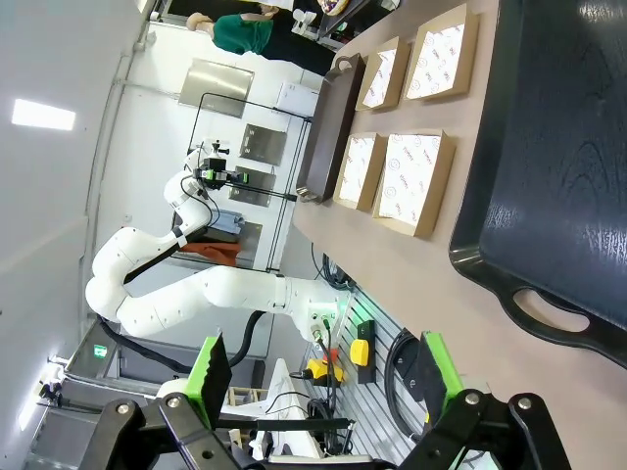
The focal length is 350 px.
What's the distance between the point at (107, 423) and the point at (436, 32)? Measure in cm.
61.3 centimeters
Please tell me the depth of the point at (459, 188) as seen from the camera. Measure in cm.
41.4 centimeters
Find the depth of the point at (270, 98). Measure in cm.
399.6 centimeters
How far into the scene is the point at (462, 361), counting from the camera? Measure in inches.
13.9 inches
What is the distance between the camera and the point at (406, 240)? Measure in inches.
20.2 inches
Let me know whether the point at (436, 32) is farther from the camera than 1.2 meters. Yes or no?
no
